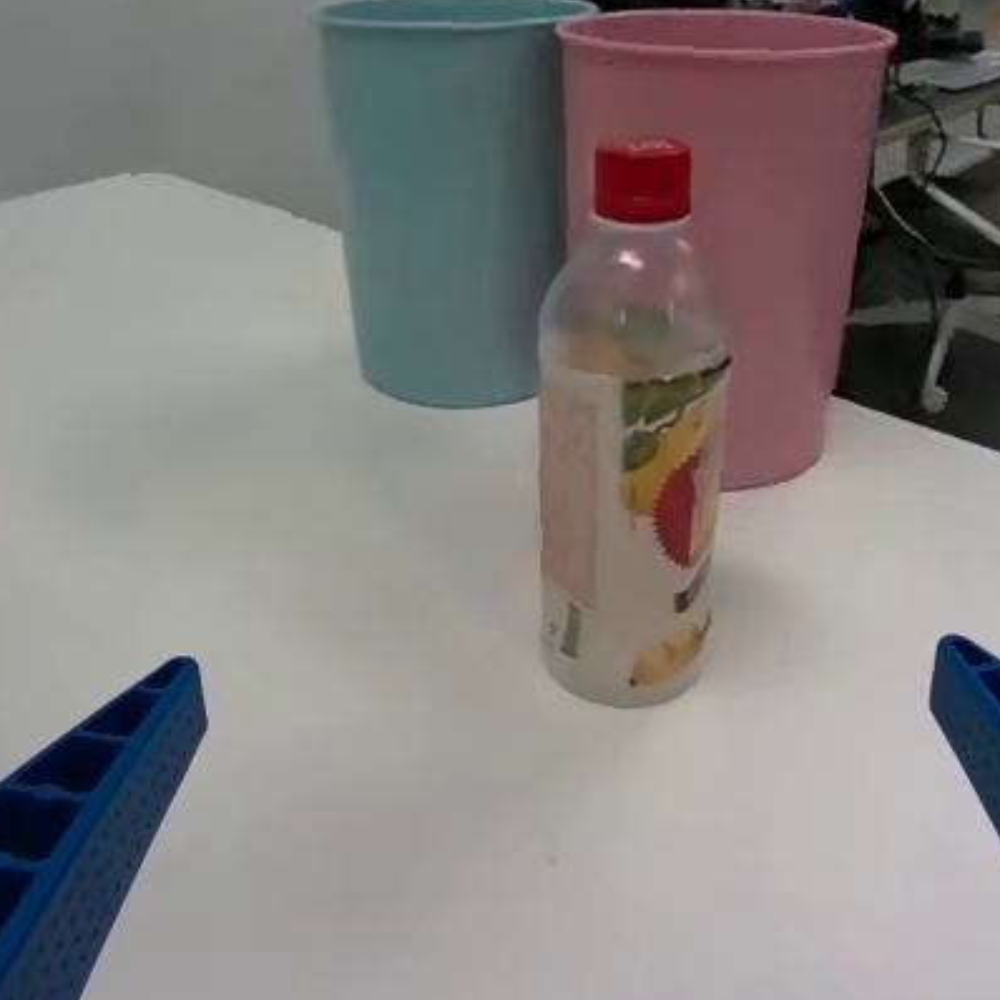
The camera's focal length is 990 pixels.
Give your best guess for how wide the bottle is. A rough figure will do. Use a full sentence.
The estimated width of the bottle is 6 cm.

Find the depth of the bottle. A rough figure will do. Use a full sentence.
The bottle appears at a camera distance of 33 cm.

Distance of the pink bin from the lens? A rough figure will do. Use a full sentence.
The range from the camera to the pink bin is 45 cm.

